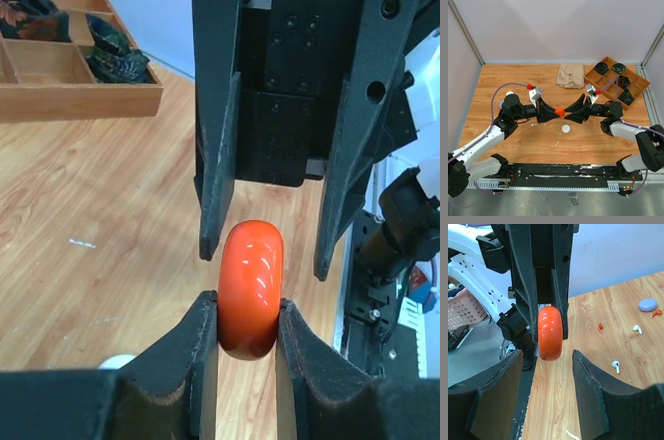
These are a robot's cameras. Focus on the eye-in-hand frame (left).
**from the fingertips, is the orange charging case at x=250, y=275 under 6 centimeters away**
yes

